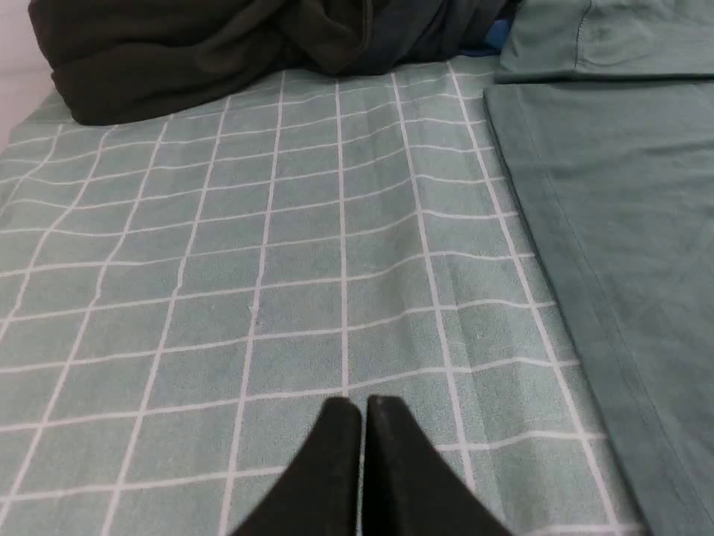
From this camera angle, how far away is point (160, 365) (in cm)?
32.8

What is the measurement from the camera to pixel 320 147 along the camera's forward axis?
19.03 inches

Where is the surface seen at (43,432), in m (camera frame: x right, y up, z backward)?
(-0.142, -0.075, -0.304)

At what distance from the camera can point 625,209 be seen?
372mm

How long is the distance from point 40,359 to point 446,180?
0.253 metres

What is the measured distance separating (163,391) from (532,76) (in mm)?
353

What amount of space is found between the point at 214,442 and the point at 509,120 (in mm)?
306

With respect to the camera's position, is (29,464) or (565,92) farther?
(565,92)

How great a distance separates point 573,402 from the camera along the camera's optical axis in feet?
0.905

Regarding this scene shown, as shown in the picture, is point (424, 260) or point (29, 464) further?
point (424, 260)

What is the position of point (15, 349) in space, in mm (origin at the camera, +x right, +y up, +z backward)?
(-180, -43, -353)

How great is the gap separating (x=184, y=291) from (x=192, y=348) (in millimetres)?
49

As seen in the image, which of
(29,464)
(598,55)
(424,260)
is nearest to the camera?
(29,464)

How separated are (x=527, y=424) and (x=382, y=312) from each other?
94 millimetres

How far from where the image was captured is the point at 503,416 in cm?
27.4

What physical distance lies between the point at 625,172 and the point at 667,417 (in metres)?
0.180

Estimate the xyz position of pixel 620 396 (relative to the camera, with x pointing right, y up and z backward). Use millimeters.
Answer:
(107, -52, -275)

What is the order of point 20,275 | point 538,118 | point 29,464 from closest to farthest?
point 29,464
point 20,275
point 538,118

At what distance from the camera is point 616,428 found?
26.3 centimetres

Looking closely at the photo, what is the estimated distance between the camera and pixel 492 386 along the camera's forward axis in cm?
28.7

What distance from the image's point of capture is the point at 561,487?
0.246 metres

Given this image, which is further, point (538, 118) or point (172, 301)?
point (538, 118)

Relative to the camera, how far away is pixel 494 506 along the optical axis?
0.799ft
